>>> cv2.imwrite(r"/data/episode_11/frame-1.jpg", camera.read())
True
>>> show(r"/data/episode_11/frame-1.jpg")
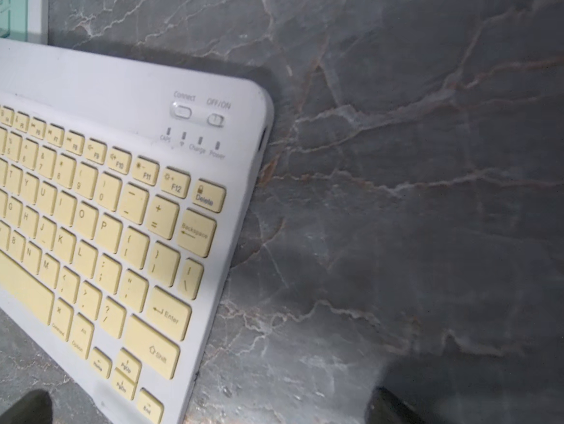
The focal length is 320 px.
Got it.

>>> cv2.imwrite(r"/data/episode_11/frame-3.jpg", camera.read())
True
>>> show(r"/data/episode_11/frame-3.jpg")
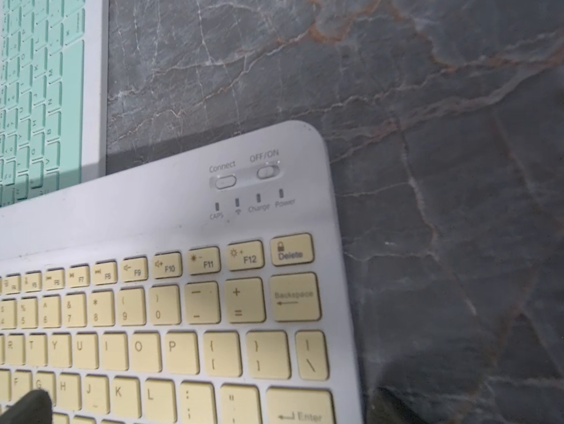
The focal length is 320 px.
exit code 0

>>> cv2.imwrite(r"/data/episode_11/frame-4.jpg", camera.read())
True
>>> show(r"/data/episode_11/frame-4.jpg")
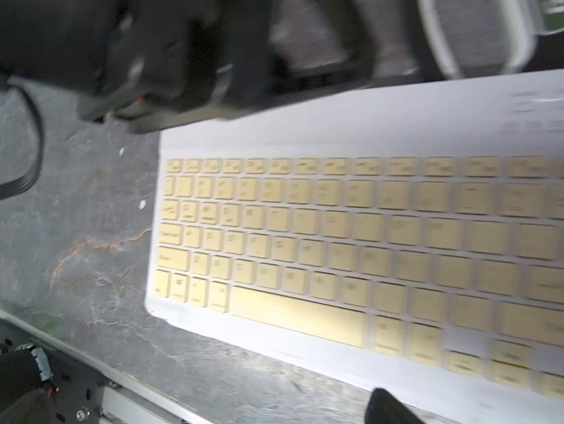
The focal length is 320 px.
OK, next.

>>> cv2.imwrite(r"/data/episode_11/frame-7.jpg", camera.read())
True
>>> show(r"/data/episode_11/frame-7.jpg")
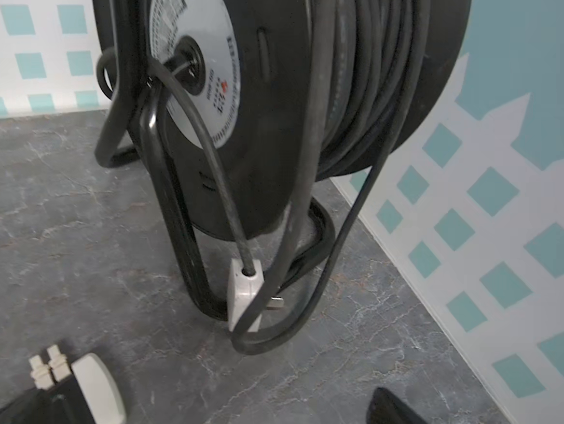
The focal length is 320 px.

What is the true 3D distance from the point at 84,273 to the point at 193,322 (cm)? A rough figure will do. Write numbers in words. Eleven centimetres.
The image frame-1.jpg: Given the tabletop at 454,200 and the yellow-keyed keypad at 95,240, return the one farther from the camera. The yellow-keyed keypad.
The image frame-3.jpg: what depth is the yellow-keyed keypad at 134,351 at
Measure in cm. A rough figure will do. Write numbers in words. Twelve centimetres.
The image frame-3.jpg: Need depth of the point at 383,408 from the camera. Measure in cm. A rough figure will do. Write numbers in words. Nine centimetres.
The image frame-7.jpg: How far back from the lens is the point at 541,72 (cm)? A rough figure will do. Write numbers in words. Thirty-two centimetres.
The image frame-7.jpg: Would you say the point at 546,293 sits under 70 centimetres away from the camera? Yes.
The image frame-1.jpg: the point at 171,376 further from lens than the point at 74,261 No.
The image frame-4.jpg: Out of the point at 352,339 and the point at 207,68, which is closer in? The point at 207,68.
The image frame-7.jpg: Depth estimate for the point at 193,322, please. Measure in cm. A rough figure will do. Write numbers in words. Twenty-seven centimetres.
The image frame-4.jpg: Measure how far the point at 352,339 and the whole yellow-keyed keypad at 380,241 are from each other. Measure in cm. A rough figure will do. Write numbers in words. Six centimetres.
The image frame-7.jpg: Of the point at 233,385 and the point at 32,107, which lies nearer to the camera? The point at 233,385.
